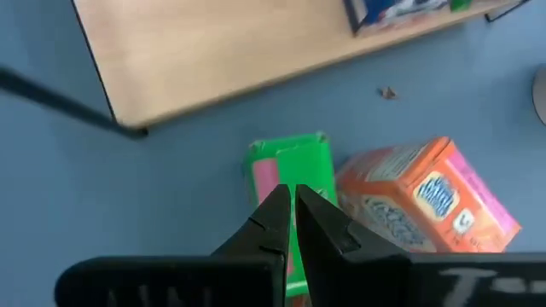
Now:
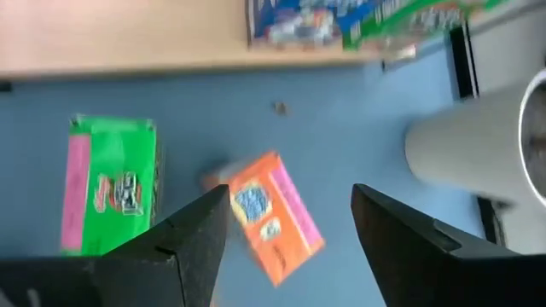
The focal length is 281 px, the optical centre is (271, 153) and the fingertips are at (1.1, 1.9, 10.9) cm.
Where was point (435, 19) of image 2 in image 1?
out of view
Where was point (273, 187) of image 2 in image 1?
[454, 174]
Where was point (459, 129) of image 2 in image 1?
out of view
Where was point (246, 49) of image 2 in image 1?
[351, 38]
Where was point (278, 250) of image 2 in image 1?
[475, 241]
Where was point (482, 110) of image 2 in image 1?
out of view
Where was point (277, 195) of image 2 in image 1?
[461, 182]
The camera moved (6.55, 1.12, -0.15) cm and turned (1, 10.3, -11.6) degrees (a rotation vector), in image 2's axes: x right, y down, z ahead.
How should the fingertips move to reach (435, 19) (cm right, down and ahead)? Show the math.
Match in image 1: out of view, so can't triangulate
Depth ≈ 21.8 cm
Right of the camera ≈ 12.9 cm
Down from the camera ≈ -10.6 cm
Offset = (right, down, depth) - fingertips = (12.9, -10.6, 21.8) - (1.1, 1.9, 10.9) = (11.8, -12.5, 10.9) cm
Between the fingers? no
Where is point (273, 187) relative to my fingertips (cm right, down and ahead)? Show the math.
Match in image 1: (454, 174)
Lens distortion: small
Without the rotation = (454, 174) rotated by (-1, -10.3, 11.6) degrees = (382, 205)
Parallax in x = 382 - 273 = 109 px
Pixels from centre = 382 - 271 = 111 px
Depth = (focal length * move right - pixels from centre * move ahead) / parallax = (281 * 6.55 - 111 * (-0.15)) / 109 = (1840.55 - (-16.65)) / 109 = 1857.2 / 109 = 17.0 cm
Right of the camera = (x - centre x) * depth / focal length = (273 - 271) * 17.0 / 281 = 0.1 cm
Down from the camera = (y - centre y) * depth / focal length = (187 - 153) * 17.0 / 281 = 2.1 cm
Offset = (right, down, depth) - fingertips = (0.1, 2.1, 17.0) - (1.1, 1.9, 10.9) = (-1.0, 0.2, 6.1) cm
Between the fingers? no
